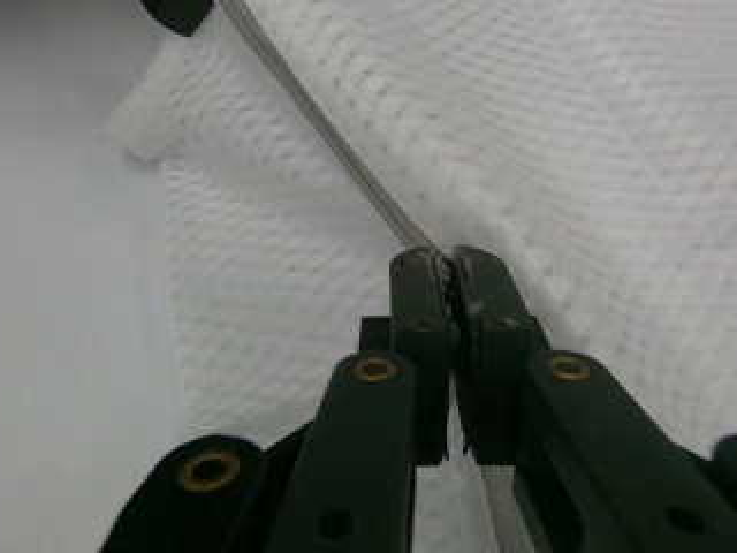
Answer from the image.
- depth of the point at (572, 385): 6.6 cm.
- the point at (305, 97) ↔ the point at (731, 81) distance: 13.0 cm.
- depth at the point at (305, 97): 14.7 cm.
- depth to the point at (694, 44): 15.2 cm.
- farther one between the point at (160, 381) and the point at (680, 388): The point at (160, 381).
